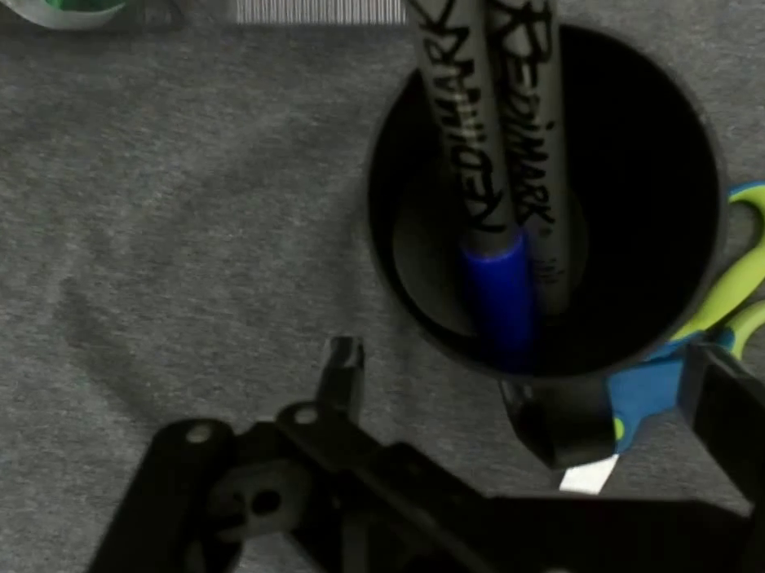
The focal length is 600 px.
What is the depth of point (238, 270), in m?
0.23
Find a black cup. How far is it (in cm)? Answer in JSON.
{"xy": [646, 247], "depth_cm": 16.7}
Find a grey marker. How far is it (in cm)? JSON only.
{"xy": [530, 58], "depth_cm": 12.8}
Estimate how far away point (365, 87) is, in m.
0.24
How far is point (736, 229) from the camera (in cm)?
24.0
